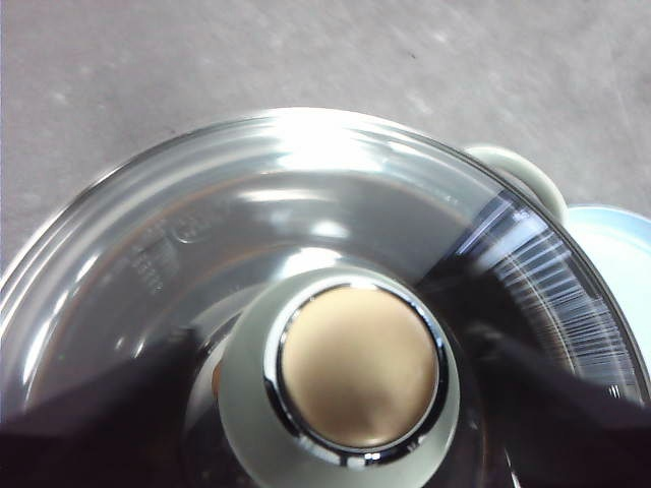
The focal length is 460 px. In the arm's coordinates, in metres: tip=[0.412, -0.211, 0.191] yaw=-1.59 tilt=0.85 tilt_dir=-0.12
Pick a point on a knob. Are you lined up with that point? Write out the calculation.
Knob: at (356, 378)
Spot straight below the gripper: (332, 337)
Offset right in the picture: about 0.003 m
Offset up in the picture: about -0.015 m
Picture right, in the arm's axes = (cos(yaw), sin(yaw)) = (cos(-1.59), sin(-1.59)) = (-0.019, -1.000)
Picture up, in the arm's axes = (-sin(yaw), cos(yaw)) = (1.000, -0.019)
Move = offset right * picture right + offset up * picture up = 0.003 * (-0.019, -1.000) + (-0.015) * (1.000, -0.019) = (-0.015, -0.003) m
Target = tip + move = (0.412, -0.211) + (-0.015, -0.003) = (0.397, -0.214) m
Length of the move = sqrt((-0.015)^2 + (-0.003)^2) = 0.015 m
Lined up (within 0.02 m)? 0.015 < 0.02, so yes
